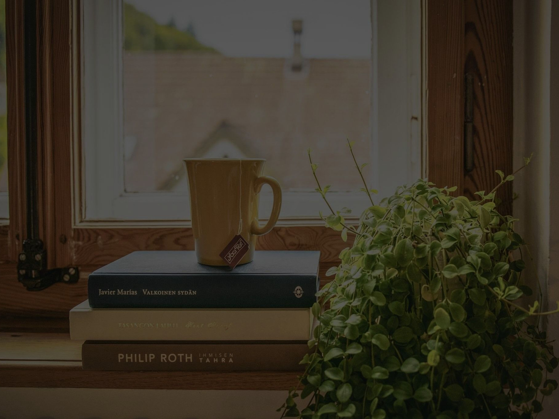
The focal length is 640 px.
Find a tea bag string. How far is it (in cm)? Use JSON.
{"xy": [240, 198], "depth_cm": 61.0}
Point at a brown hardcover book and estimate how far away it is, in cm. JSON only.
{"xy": [194, 356], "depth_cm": 57.8}
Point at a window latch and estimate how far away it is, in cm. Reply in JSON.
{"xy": [38, 268], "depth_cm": 69.9}
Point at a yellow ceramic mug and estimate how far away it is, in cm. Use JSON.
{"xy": [227, 204], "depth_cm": 60.7}
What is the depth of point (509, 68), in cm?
66.7
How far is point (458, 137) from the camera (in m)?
0.670
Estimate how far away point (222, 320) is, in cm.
58.1
